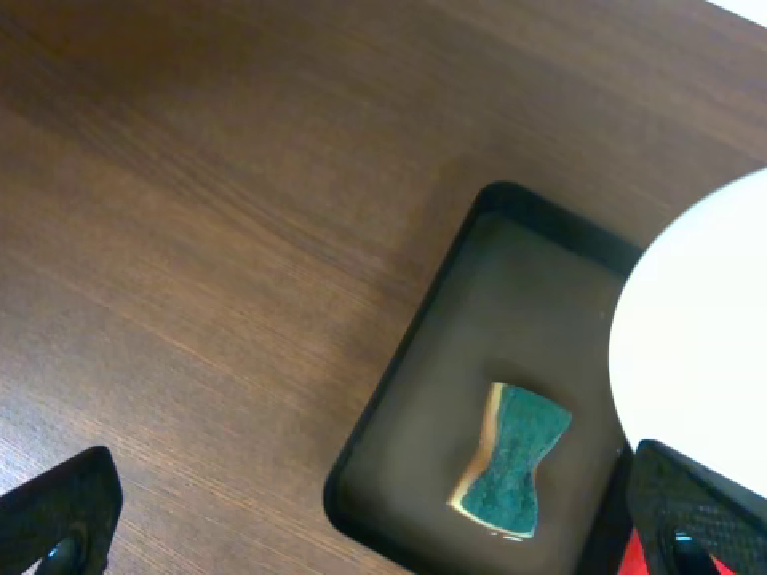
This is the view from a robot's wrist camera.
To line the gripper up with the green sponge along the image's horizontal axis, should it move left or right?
Right
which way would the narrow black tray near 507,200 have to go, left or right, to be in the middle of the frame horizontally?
Left
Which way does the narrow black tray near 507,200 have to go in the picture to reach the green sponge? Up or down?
Down
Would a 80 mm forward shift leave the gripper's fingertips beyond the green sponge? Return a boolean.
False
